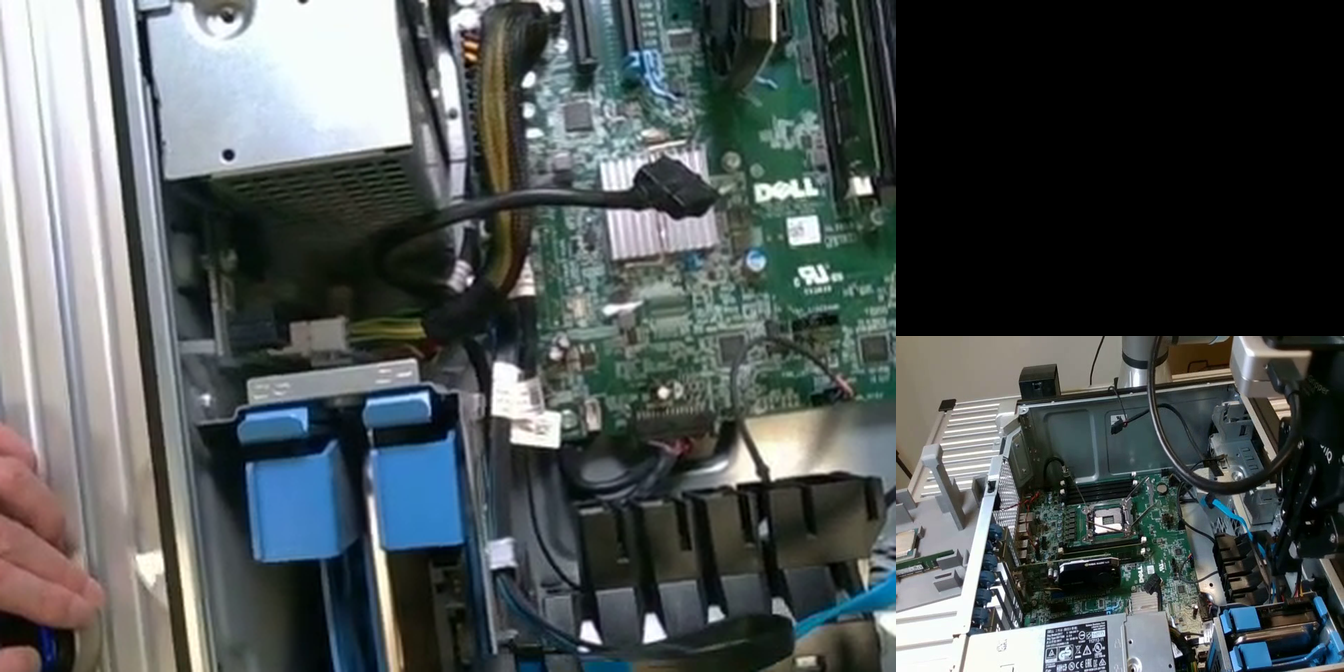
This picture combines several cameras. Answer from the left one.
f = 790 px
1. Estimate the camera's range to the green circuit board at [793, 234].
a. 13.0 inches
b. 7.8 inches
a
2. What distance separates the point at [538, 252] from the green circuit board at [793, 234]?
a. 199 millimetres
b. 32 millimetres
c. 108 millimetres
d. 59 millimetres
c
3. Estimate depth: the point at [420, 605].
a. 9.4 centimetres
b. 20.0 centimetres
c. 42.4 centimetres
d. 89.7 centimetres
b
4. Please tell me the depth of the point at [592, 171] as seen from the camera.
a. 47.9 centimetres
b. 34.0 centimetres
b
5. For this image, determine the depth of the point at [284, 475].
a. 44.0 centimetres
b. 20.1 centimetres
b
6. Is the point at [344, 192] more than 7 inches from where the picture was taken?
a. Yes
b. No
a
